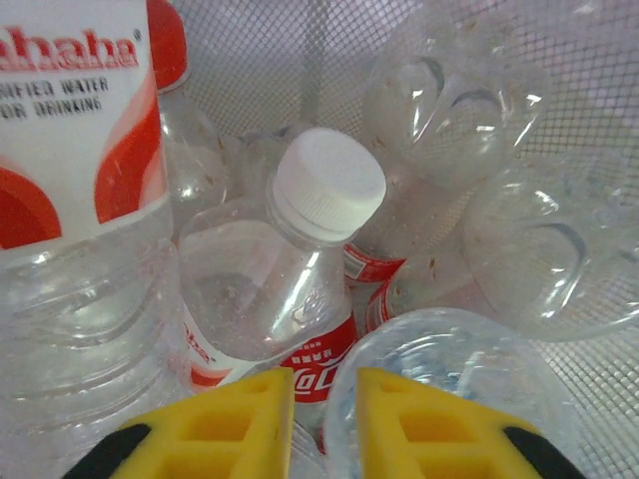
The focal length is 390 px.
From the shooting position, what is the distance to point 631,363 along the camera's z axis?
1.139ft
